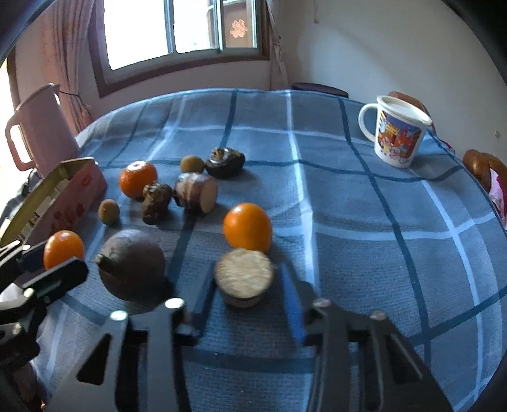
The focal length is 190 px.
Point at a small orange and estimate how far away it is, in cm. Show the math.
Pixel: (247, 225)
Opposite edges: (223, 222), (272, 230)
Apparent size = sqrt((272 - 223)^2 + (230 - 222)^2) = 50 px
Real size: about 3.6 cm
Distance = focal length * real size / apparent size = 190 * 3.6 / 50 = 13.7 cm
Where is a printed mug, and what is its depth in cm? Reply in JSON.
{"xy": [402, 125], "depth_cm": 18.2}
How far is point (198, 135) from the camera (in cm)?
29.2
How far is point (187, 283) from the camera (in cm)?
13.1
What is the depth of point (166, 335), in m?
0.06
